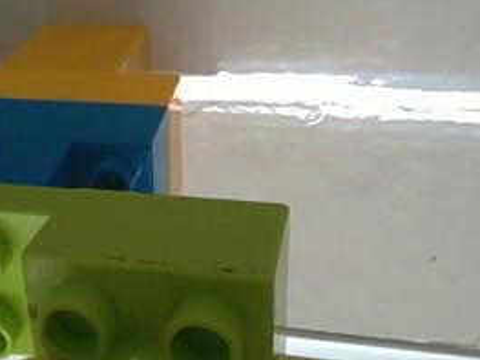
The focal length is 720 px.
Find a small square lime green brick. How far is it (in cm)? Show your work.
Location: (156, 289)
Edge pixels: (35, 325), (272, 344)
Size in pixels = √((272 − 35)² + (344 − 325)²) = 238 px
Actual size ≈ 2.9 cm
Depth = focal length × actual size / size in pixels = 720 × 2.9 / 238 = 8.8 cm
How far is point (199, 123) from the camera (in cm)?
22.2
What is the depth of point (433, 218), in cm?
22.2
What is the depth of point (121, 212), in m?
0.10
